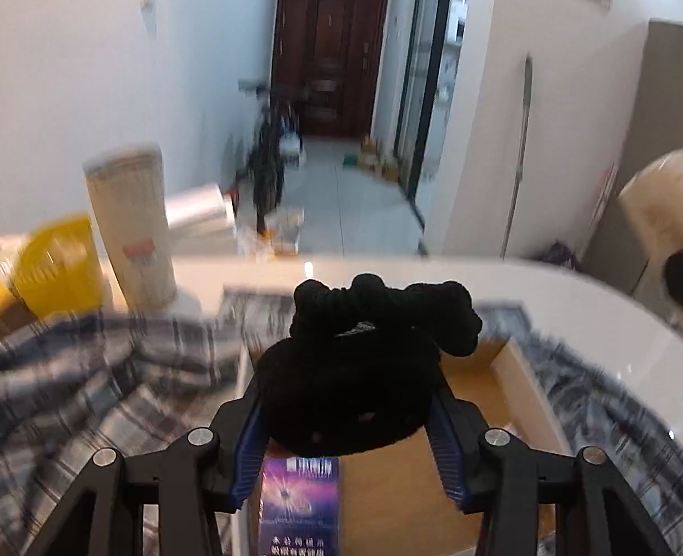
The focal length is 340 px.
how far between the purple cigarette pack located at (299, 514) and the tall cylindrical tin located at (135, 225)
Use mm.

278 mm

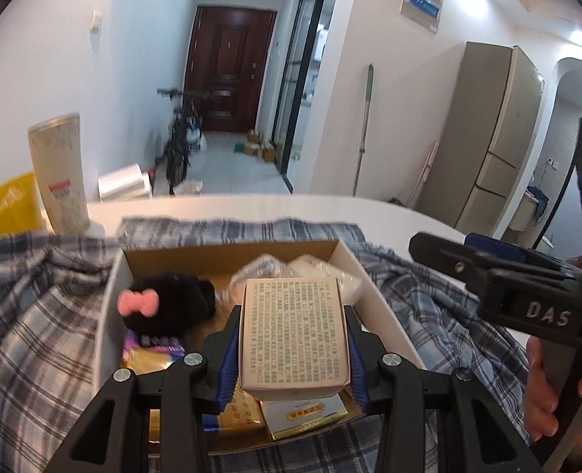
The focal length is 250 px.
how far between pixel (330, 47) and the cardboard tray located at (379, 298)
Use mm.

1581 mm

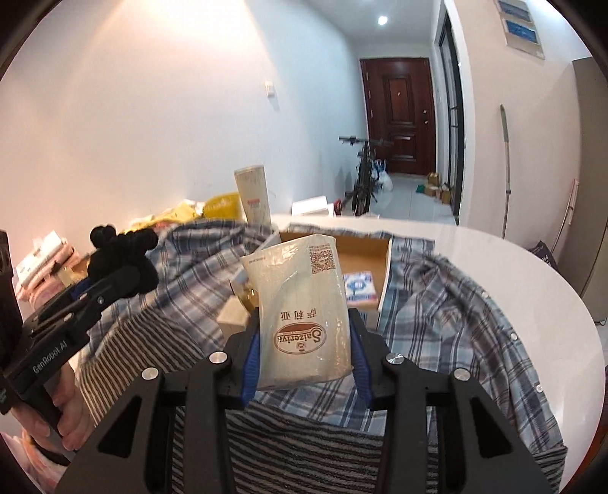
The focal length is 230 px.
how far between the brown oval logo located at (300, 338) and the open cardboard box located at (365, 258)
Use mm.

361 mm

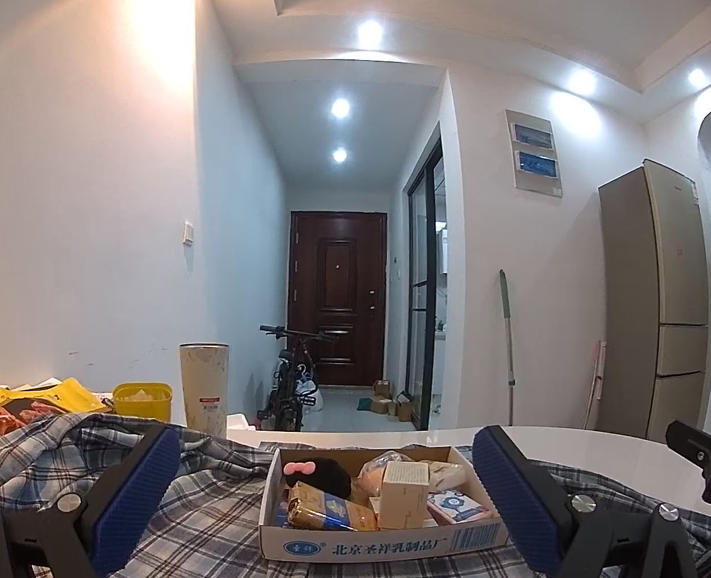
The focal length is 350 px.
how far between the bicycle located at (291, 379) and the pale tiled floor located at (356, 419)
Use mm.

842 mm

